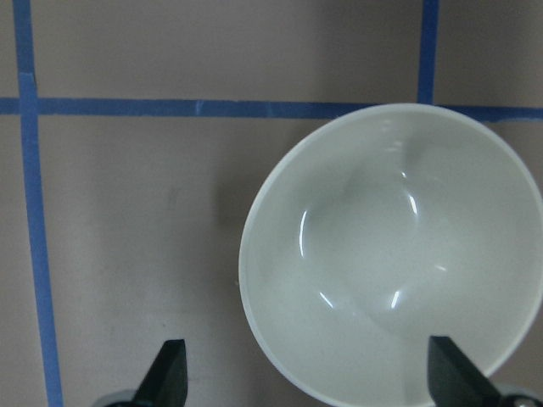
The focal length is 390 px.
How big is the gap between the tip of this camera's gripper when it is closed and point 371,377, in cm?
8.1

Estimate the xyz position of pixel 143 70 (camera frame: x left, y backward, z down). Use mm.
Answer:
(75, -228, -78)

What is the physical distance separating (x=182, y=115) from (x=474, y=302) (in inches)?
7.88

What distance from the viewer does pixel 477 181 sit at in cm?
21.0

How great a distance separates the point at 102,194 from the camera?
238 millimetres

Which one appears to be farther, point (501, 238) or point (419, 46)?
point (419, 46)

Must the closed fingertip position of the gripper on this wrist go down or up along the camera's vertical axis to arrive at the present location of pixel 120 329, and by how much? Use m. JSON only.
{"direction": "down", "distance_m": 0.023}

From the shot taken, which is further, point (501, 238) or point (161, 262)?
point (161, 262)

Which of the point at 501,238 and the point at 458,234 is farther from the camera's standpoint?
the point at 458,234

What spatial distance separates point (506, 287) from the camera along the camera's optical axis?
0.211m

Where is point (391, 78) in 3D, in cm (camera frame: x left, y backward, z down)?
(-7.1, -23.7, -7.6)

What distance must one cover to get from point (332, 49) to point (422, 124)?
76 mm

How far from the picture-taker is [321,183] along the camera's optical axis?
0.235m

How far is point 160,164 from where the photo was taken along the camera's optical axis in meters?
0.237

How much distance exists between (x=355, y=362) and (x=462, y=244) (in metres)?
0.095

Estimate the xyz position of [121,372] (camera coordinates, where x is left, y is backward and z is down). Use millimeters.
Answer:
(100, -259, 110)

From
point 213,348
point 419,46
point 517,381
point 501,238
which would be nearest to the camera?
point 501,238

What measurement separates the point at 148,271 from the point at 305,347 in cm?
10.8

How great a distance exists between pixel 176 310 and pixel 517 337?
0.194m

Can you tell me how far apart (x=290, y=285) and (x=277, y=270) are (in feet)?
0.043

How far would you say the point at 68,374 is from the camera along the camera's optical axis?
256mm

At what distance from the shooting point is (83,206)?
0.239 metres

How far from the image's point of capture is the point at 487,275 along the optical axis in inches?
8.72

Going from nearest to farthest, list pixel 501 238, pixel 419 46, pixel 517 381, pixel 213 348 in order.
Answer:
pixel 501 238 < pixel 419 46 < pixel 213 348 < pixel 517 381

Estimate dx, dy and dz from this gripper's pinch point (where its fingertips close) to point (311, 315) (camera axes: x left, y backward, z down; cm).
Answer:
(-1.0, -7.7, 0.9)

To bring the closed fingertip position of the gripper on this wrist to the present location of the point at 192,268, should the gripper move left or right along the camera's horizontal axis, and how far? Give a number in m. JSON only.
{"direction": "left", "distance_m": 0.064}

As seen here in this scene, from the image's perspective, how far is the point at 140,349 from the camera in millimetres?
257
